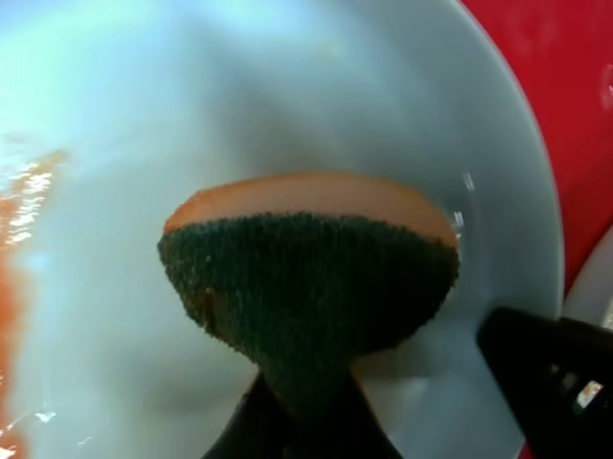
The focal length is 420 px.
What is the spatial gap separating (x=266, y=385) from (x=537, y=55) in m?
0.12

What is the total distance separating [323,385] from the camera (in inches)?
2.88

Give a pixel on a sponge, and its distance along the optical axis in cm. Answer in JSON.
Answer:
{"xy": [307, 276], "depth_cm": 7.0}

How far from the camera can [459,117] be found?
4.14 inches

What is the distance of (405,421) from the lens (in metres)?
0.12

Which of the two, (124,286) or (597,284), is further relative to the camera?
(597,284)

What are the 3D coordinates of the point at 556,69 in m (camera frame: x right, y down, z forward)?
(0.076, -0.049, 0.126)

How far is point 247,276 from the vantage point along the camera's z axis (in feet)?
0.23

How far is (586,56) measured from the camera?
12.9 cm

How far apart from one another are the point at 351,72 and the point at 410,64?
1.5cm

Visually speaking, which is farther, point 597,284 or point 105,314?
point 597,284

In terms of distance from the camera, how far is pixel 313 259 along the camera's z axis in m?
0.07

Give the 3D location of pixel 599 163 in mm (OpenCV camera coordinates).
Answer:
(100, -22, 140)

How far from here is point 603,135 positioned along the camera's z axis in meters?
0.14

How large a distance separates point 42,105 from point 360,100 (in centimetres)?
6.7

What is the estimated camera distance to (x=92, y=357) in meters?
0.09

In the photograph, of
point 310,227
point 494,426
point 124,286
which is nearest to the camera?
point 310,227

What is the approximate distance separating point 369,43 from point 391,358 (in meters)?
0.09
